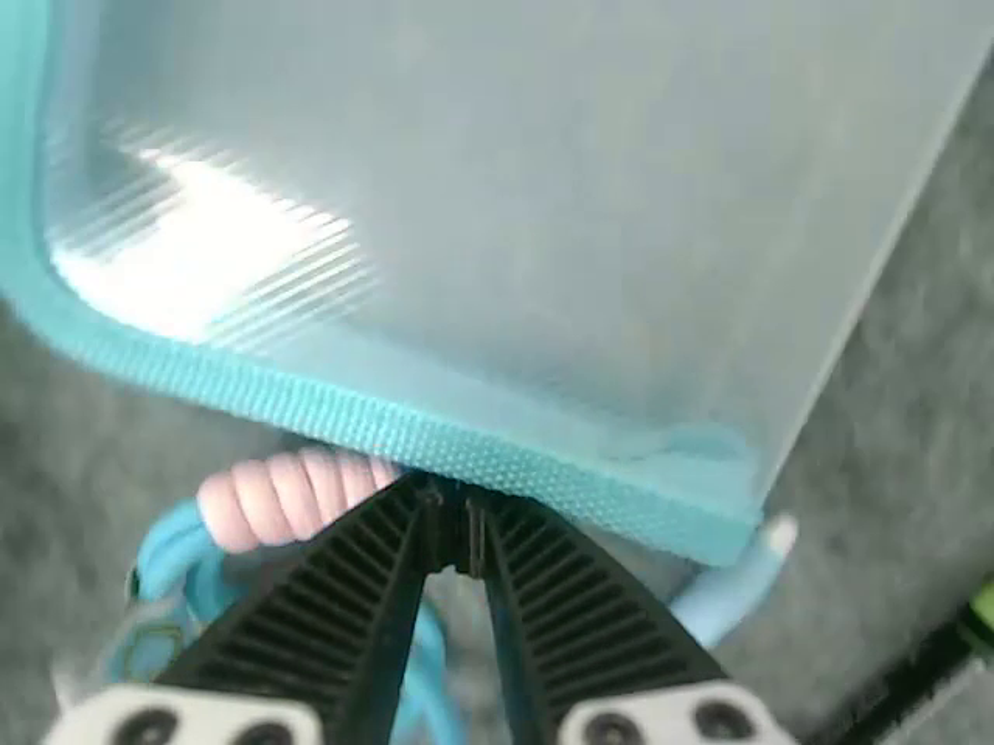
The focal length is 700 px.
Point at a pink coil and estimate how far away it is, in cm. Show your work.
Pixel: (277, 500)
Endpoints: (202, 516), (398, 474)
Size in pixels = √((398 - 202)² + (516 - 474)²) = 200 px
Physical size ≈ 3.3 cm
Depth = focal length × physical size / size in pixels = 700 × 3.3 / 200 = 11.6 cm
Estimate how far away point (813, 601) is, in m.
0.147
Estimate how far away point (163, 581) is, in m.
0.122
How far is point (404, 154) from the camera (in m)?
0.116
